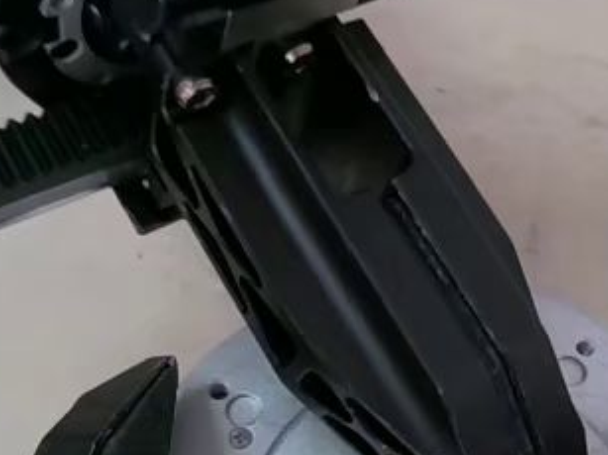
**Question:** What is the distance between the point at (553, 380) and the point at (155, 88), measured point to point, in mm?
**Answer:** 57 millimetres

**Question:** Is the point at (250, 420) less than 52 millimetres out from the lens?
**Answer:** No

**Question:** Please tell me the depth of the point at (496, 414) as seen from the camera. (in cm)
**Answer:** 8.1 centimetres

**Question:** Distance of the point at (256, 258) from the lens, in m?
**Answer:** 0.087 metres

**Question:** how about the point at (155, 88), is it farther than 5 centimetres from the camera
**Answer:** Yes

